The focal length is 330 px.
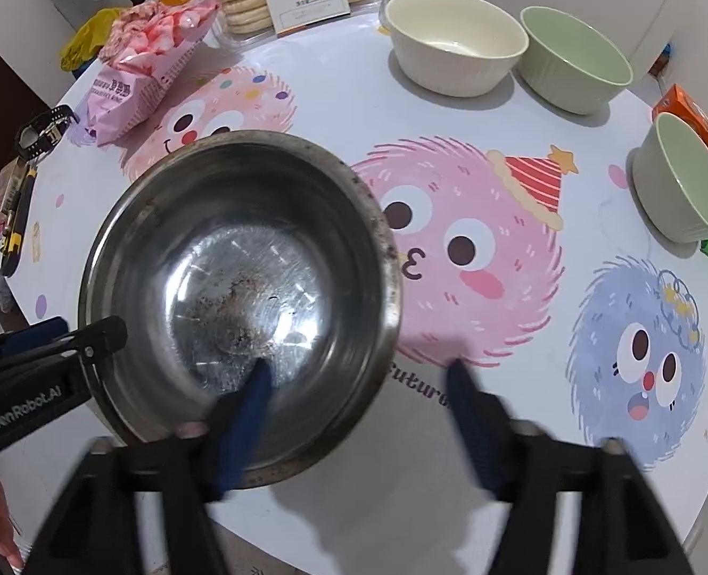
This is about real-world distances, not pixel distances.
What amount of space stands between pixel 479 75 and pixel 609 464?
9.51 inches

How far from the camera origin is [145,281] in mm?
184

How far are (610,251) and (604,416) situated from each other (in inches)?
4.72

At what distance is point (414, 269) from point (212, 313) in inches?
5.02

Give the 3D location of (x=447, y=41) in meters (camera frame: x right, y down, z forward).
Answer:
(0.089, -0.238, 0.243)

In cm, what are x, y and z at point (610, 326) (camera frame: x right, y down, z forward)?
(17.8, 2.8, 17.6)

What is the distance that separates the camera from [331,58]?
0.248m

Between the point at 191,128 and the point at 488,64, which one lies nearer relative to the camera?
the point at 488,64

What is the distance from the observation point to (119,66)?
177mm

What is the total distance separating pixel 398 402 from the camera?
0.177 metres

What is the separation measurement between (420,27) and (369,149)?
149mm

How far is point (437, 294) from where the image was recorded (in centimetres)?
19.1

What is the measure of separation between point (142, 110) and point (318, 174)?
0.691 ft

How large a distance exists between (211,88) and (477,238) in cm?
27.2

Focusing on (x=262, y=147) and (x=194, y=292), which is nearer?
(x=262, y=147)

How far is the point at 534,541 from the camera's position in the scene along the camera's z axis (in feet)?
0.136

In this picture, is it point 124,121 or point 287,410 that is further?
point 124,121

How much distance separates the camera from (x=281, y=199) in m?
0.186

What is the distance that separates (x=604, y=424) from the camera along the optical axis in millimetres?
159

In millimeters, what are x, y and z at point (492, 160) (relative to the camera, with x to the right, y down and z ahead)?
(101, -93, 212)

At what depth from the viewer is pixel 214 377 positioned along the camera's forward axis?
0.593ft
